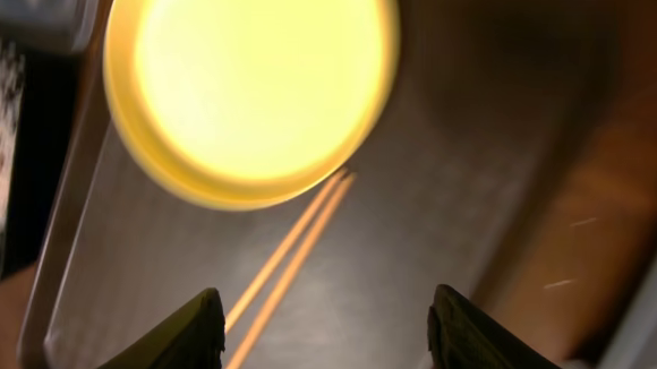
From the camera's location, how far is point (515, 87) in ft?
0.680

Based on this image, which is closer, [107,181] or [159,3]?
[159,3]

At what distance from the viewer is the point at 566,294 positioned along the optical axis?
21.1cm

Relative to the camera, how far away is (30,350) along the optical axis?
30.4 centimetres

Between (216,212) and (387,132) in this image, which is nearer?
(387,132)

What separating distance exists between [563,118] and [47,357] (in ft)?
1.379

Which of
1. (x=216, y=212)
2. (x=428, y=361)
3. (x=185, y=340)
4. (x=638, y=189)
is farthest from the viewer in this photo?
(x=216, y=212)

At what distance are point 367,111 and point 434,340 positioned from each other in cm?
15.4

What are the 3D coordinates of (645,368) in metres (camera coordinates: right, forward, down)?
(0.166, 0.196, 0.097)

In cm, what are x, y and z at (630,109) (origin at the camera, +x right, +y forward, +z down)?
(16.0, 19.7, -4.0)

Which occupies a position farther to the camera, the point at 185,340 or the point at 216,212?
the point at 216,212

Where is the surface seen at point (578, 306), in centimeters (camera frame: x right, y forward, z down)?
(14.2, 21.0, 6.9)

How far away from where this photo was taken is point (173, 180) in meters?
0.242

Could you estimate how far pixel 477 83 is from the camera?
0.694ft

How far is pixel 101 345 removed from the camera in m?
0.287

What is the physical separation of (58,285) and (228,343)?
15.2cm

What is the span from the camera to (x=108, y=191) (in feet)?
0.891

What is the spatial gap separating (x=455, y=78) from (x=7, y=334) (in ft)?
1.349

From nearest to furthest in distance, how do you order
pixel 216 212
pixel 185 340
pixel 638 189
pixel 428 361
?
pixel 185 340, pixel 638 189, pixel 428 361, pixel 216 212

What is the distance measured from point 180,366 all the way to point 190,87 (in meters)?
0.218

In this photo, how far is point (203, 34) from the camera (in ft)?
0.796

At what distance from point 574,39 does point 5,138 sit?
402 millimetres

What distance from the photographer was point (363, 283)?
236mm
